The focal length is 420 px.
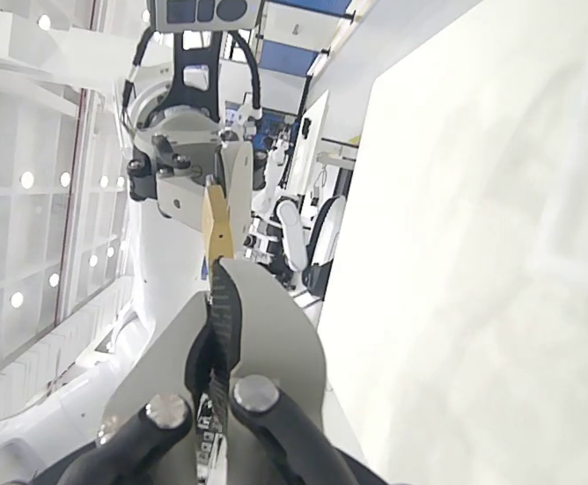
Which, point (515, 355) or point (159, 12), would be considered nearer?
point (159, 12)

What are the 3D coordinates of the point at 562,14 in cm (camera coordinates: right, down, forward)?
(22.5, -19.1, 40.9)

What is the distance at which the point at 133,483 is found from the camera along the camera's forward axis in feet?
0.210

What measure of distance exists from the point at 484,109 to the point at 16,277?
5078 millimetres

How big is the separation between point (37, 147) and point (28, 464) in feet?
15.922

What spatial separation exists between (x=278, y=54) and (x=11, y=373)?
17.582 ft

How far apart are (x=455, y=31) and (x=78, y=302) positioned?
20.226 ft

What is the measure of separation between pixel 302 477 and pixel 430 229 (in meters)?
0.535

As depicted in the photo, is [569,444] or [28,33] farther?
[28,33]

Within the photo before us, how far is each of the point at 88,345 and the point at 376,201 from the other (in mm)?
5943

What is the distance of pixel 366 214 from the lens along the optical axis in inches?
32.74

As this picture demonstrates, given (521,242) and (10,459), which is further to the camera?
(10,459)

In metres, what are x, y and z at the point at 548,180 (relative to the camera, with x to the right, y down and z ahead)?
(0.204, -0.048, 0.382)

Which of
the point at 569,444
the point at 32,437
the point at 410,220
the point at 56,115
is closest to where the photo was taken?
the point at 569,444

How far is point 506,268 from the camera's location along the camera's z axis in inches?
16.15

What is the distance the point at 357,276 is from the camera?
80.5cm

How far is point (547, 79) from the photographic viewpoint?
1.360 ft

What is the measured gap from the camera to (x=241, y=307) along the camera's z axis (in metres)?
0.106

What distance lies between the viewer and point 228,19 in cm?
26.1

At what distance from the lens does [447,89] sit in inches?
23.83

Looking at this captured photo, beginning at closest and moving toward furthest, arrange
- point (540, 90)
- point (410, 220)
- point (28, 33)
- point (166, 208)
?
point (166, 208)
point (540, 90)
point (410, 220)
point (28, 33)

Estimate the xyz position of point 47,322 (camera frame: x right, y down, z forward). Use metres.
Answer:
(-3.276, 1.046, 5.131)

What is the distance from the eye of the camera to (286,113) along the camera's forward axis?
6417mm
